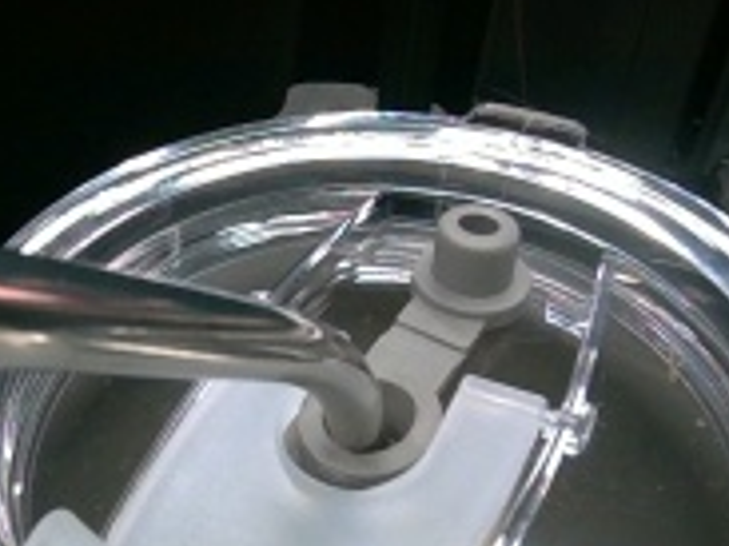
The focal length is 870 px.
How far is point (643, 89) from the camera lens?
158.8 centimetres

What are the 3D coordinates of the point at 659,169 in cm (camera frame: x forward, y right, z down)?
(165.5, 53.6, -18.7)

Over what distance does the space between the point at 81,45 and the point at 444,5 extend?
0.715 m

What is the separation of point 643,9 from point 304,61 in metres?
0.656

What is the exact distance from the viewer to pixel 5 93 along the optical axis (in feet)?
3.763

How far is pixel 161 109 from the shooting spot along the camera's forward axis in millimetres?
1397

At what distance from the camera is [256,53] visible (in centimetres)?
154.8

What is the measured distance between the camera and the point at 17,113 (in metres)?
1.174

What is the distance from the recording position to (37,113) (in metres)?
1.199

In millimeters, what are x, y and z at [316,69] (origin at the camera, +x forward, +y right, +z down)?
(1827, -104, -420)

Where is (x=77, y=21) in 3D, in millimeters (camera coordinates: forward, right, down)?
(1198, -401, -349)

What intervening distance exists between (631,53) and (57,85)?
0.966 m

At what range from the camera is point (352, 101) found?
179.2cm

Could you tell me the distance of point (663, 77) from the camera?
5.116 ft

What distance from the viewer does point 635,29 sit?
154.0cm
